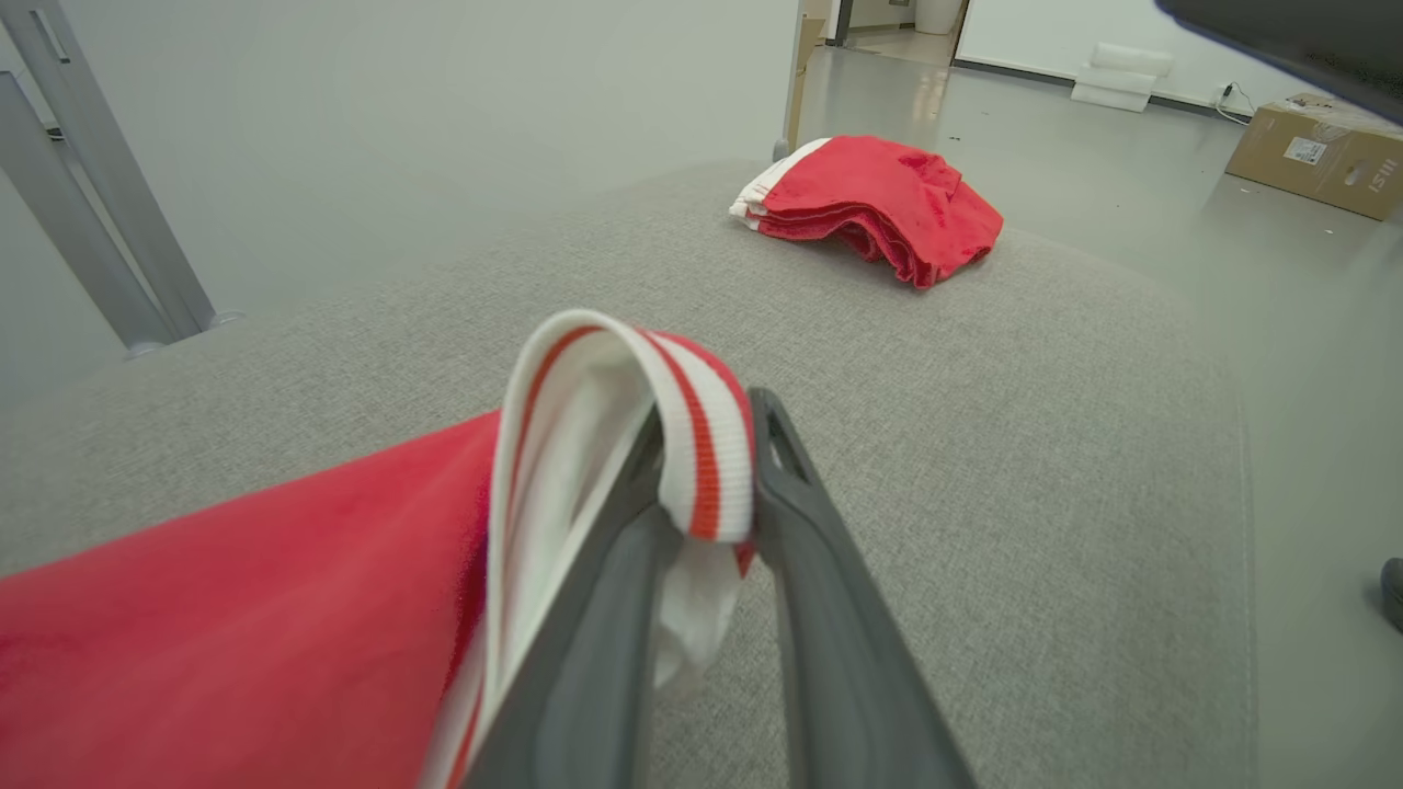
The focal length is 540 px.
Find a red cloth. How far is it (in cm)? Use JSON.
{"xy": [874, 193], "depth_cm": 33.8}
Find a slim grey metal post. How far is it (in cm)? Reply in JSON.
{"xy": [138, 332], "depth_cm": 46.2}
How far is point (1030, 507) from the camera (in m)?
0.21
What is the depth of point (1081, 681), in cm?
16.5
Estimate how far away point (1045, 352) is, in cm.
29.9
